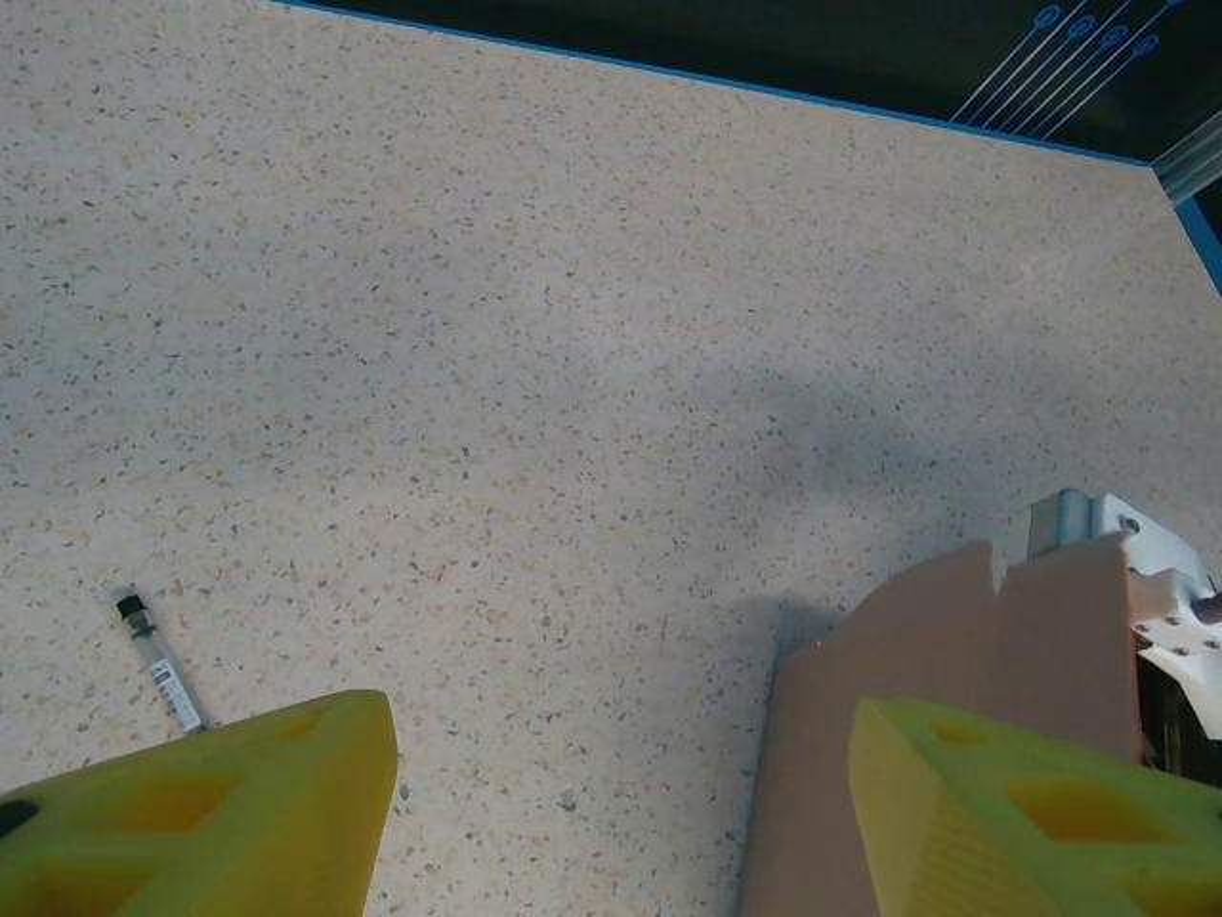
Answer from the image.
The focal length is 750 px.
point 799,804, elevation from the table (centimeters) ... 4
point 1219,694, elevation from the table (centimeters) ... 15
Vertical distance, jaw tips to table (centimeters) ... 22
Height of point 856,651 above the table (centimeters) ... 7
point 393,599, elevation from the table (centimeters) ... 0
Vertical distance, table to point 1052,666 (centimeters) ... 16
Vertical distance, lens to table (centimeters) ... 31
